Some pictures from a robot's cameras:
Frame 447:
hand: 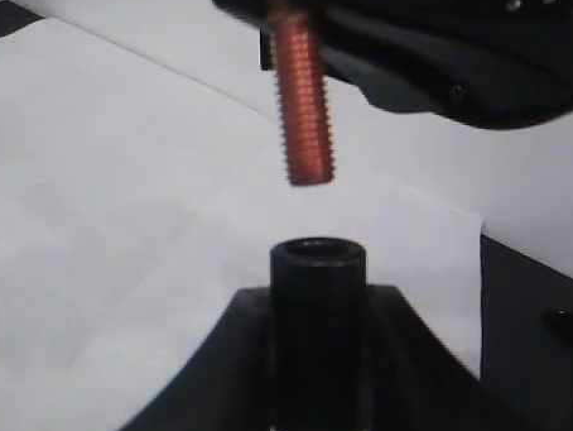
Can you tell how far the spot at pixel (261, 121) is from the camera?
728 mm.
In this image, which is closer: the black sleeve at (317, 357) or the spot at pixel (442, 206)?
The black sleeve at (317, 357).
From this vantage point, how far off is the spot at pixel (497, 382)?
533 mm.
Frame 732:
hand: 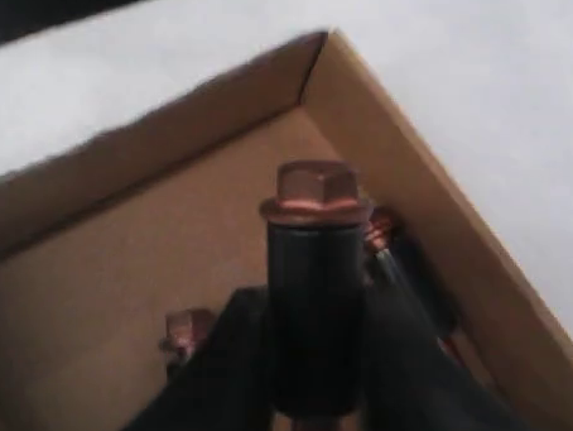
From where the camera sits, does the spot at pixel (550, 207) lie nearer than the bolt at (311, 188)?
Nope.
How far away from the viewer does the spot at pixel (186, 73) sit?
290 mm.
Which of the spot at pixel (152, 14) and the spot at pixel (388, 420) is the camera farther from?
The spot at pixel (152, 14).
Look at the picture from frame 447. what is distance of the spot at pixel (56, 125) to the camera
594 mm.
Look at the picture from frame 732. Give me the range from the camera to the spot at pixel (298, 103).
288 mm.
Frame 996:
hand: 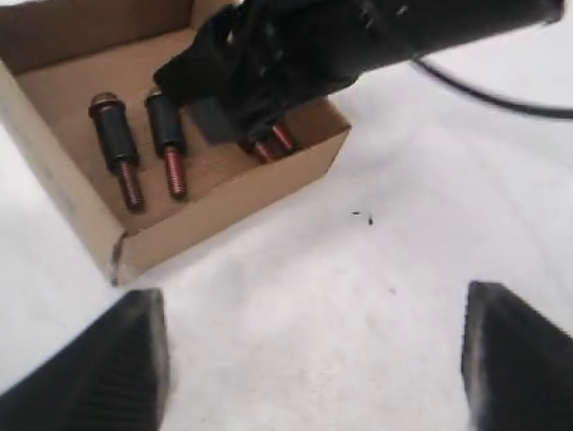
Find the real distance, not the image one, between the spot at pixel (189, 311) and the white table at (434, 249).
156 mm.
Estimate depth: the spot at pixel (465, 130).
453 mm.
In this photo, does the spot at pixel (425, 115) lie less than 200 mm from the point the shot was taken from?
Nope.
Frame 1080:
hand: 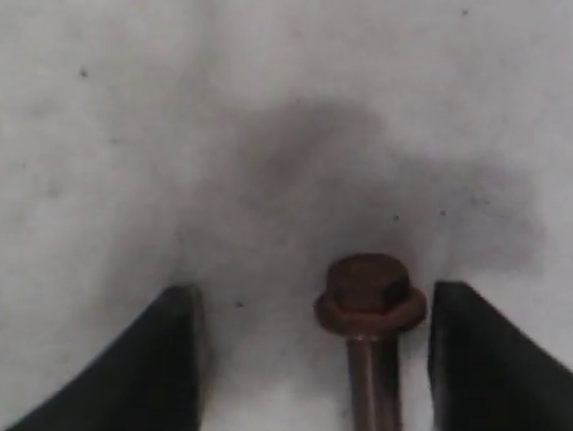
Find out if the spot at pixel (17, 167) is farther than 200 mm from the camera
Nope.
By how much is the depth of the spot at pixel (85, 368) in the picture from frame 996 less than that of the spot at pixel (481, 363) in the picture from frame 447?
452 mm.
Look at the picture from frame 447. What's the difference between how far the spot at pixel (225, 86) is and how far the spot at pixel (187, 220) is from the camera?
161 mm.
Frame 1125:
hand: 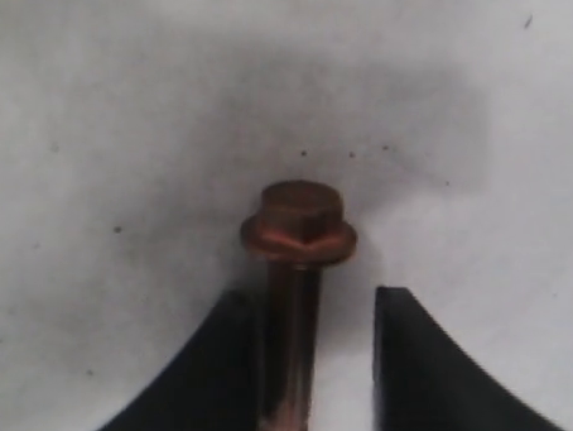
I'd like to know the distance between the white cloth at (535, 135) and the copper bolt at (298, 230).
67 mm.
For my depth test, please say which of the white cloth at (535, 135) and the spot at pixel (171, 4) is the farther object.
The white cloth at (535, 135).
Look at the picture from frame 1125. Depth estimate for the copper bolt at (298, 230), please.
110 mm.
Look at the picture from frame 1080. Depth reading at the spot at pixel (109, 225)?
126 mm.
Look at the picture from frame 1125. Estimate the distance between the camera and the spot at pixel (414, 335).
95 mm.
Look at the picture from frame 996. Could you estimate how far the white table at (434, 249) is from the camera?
388 mm.
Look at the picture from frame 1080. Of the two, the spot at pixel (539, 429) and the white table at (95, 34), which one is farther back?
The white table at (95, 34).
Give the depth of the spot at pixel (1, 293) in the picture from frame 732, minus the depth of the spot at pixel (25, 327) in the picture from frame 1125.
121 mm.
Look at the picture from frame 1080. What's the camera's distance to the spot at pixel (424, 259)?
137 mm.
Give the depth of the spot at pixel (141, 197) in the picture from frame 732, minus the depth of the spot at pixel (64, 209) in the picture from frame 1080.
140 mm.
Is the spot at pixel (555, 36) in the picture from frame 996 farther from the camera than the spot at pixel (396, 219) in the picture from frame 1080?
Yep.
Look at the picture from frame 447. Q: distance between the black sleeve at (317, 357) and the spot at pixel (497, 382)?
472 mm.
